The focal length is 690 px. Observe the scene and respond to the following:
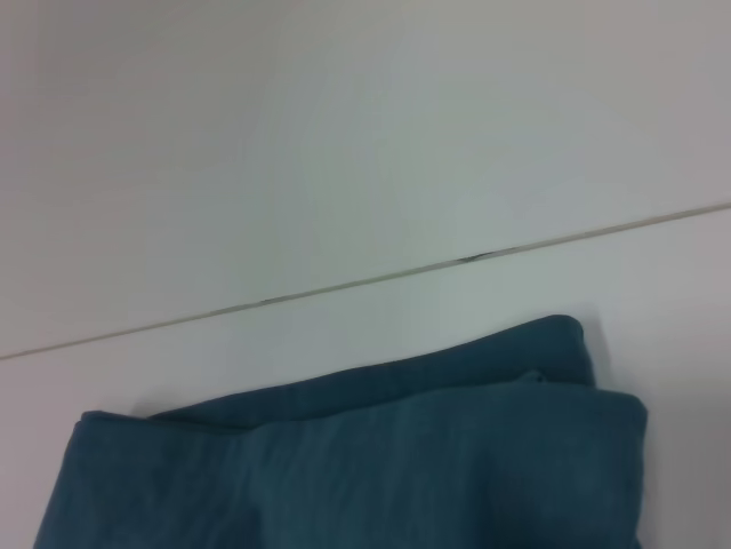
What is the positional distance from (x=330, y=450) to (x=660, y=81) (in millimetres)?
230

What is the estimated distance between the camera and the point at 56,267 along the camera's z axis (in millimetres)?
463

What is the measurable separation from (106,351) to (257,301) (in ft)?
0.323

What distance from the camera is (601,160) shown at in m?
0.320

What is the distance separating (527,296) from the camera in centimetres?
29.7

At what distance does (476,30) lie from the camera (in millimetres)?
412

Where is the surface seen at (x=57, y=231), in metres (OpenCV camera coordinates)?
(-0.220, -0.032, 0.487)

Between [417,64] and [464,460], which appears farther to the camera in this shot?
[417,64]

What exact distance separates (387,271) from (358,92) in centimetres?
14.5

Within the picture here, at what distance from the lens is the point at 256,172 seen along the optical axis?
429 millimetres

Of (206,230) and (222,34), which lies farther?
(222,34)

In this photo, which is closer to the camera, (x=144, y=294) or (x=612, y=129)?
(x=612, y=129)

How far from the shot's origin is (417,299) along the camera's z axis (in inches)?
12.64

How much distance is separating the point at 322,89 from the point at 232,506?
0.270 metres

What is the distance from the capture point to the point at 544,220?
31.6cm

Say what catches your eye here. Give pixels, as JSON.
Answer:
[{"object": "blue shirt", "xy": [342, 468]}]

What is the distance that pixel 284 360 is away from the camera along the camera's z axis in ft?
1.098

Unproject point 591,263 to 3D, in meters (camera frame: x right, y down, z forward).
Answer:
(0.092, -0.006, 0.293)
